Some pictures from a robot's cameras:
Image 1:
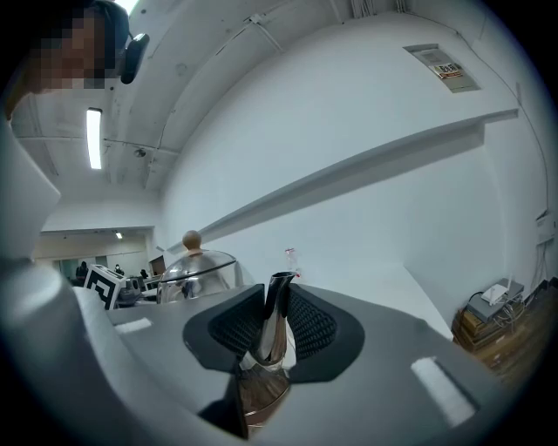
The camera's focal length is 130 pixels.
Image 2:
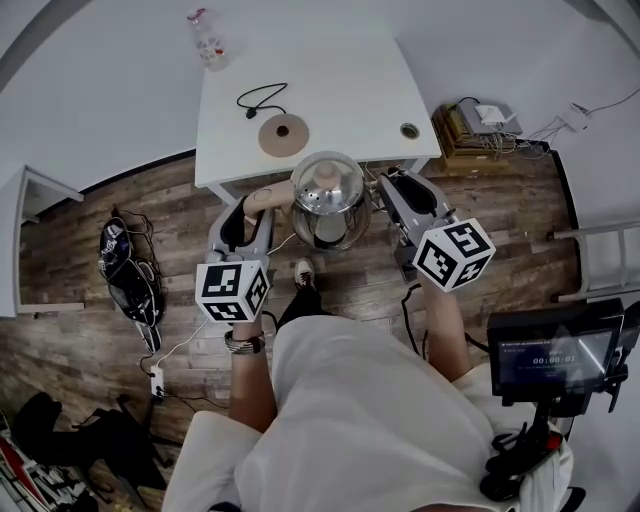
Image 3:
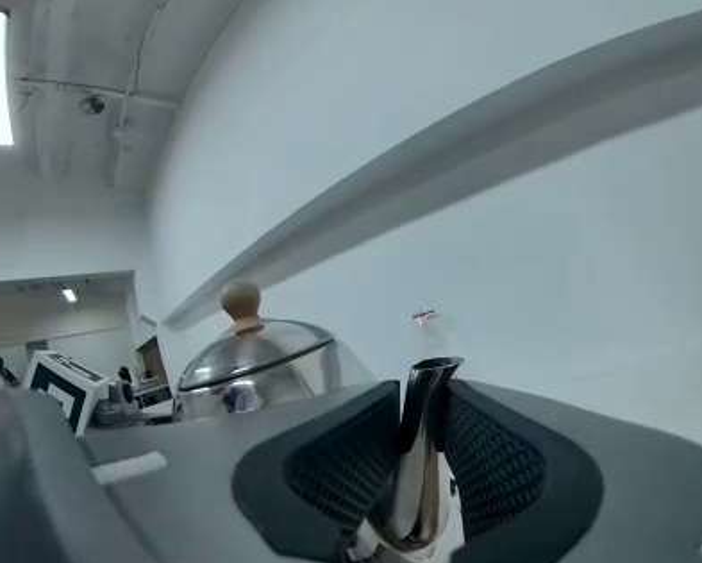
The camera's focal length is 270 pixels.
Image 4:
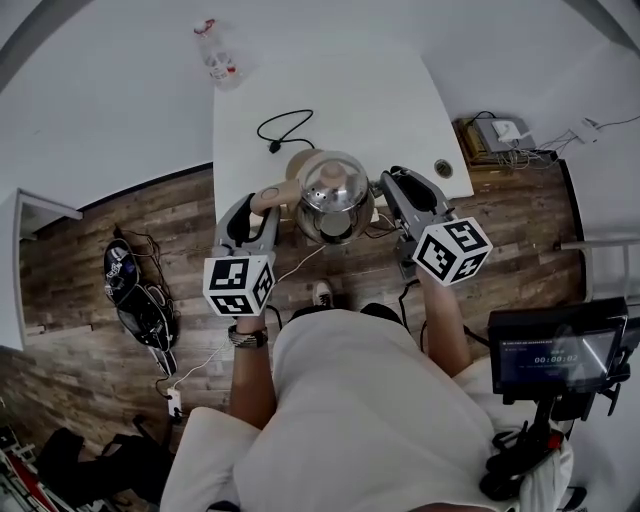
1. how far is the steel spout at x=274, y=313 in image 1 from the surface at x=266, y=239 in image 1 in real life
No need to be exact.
roughly 1037 mm
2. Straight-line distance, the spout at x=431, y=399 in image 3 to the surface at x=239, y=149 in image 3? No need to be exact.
I get 1389 mm.
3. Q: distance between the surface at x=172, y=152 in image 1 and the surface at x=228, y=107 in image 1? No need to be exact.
Best guess: 1624 mm.
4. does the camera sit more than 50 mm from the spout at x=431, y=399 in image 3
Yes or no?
Yes
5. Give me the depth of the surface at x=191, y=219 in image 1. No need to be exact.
Around 1617 mm.
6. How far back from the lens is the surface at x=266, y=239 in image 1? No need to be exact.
That's 1125 mm.
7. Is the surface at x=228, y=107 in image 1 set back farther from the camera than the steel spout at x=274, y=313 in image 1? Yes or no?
Yes
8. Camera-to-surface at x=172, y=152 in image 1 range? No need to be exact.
I'd estimate 1904 mm.
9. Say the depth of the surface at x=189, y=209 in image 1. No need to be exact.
I'd say 1646 mm.
